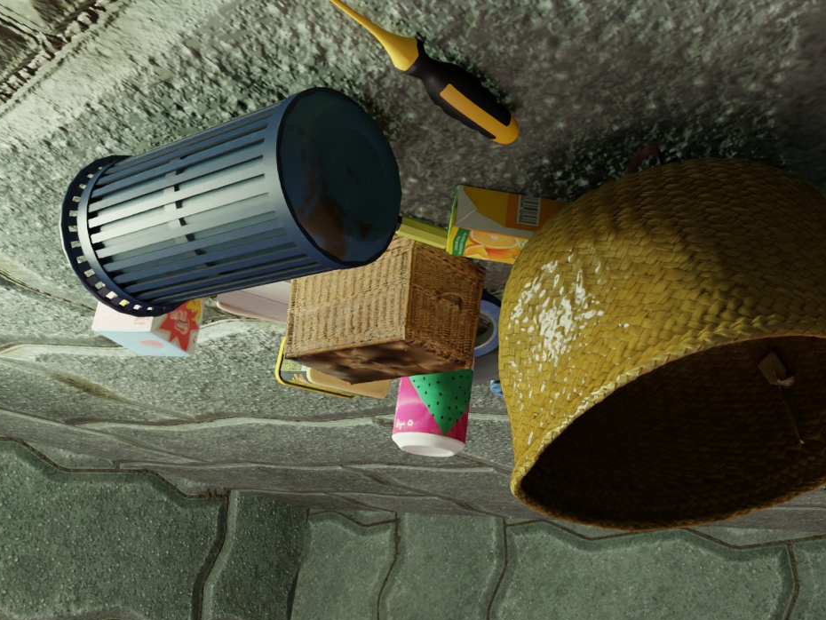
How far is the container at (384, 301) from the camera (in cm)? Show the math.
Endpoints: (288, 309), (479, 309)
True span ≈ 20.1 cm
Span in pixels = 479 − 288 = 191 px
Focal length ≈ 810 px
Distance = focal length × true span / span in pixels = 810 × 20.1 / 191 = 85.2 cm
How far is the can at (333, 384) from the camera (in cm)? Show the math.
Endpoints: (277, 353), (386, 396)
True span ≈ 15.9 cm
Span in pixels = √((386 − 277)² + (396 − 353)²) = 117 px
Distance = focal length × true span / span in pixels = 810 × 15.9 / 117 = 110.1 cm
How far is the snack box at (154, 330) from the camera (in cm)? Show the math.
Endpoints: (92, 327), (199, 327)
True span ≈ 12.5 cm
Span in pixels = 199 − 92 = 107 px
Distance = focal length × true span / span in pixels = 810 × 12.5 / 107 = 94.6 cm
